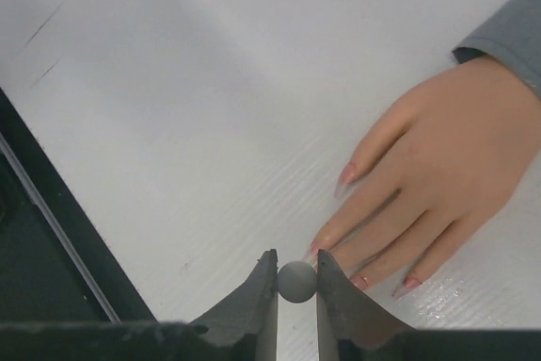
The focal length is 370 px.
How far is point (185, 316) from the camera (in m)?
0.263
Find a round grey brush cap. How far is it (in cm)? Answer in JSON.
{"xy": [297, 281], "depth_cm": 13.2}
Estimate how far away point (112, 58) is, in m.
0.306
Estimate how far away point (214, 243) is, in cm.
26.3
